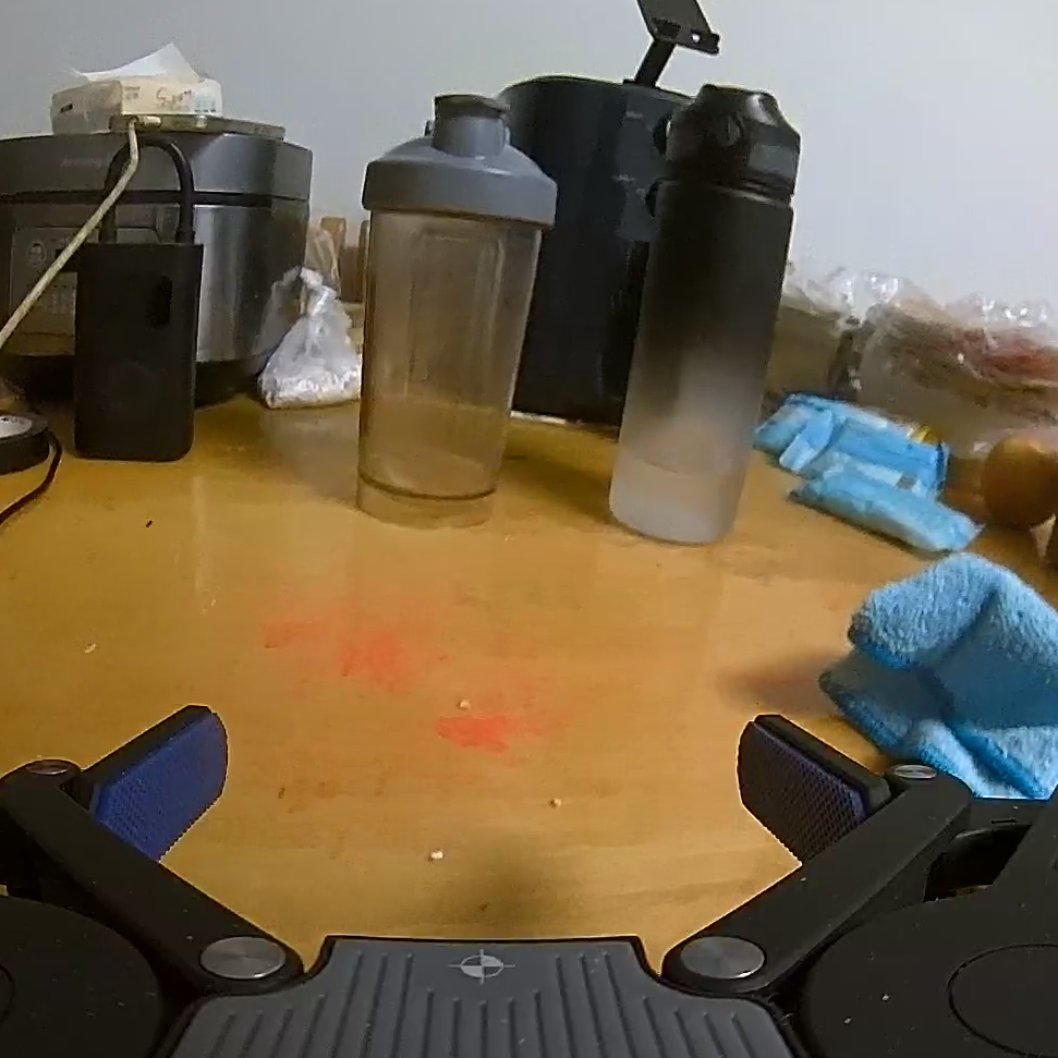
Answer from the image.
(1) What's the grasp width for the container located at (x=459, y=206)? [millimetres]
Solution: 79 millimetres
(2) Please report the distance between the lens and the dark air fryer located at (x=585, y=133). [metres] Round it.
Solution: 0.59 metres
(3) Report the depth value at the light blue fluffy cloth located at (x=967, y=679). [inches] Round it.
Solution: 9 inches
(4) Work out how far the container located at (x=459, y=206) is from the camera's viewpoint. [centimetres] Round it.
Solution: 34 centimetres
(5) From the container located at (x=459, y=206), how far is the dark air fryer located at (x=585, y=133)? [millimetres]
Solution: 317 millimetres
